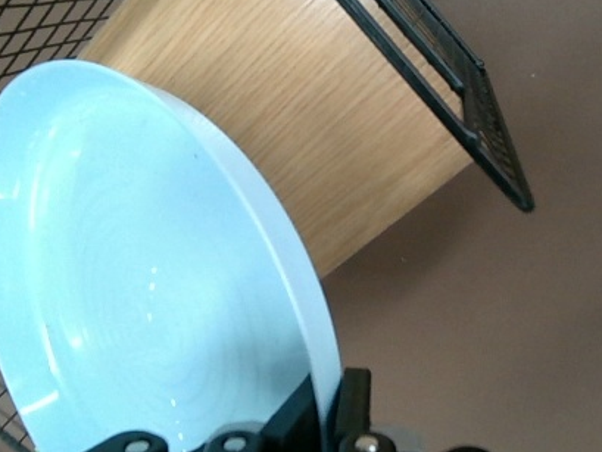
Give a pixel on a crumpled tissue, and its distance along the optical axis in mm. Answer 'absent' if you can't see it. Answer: absent
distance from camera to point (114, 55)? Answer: The camera is 261 mm from point (114, 55).
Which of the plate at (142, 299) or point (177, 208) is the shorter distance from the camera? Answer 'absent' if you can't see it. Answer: The nearer one is point (177, 208).
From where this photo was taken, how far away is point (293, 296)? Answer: Close to 138 mm.
